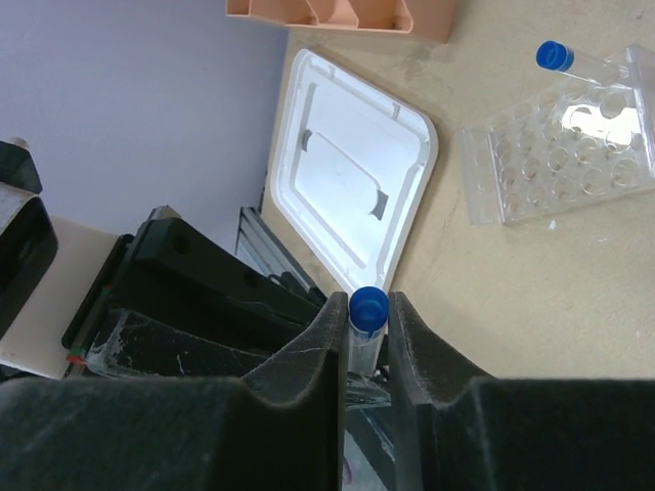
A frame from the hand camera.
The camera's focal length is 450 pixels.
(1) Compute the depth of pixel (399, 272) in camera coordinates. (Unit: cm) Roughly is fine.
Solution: ~46 cm
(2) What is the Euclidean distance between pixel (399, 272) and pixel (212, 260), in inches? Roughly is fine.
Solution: ~12 in
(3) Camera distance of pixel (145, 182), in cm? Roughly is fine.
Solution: ~71 cm
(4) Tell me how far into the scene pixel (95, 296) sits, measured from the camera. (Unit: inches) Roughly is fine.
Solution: ~7 in
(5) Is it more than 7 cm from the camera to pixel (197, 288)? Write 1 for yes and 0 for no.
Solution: 1
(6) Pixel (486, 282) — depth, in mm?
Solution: ~360 mm
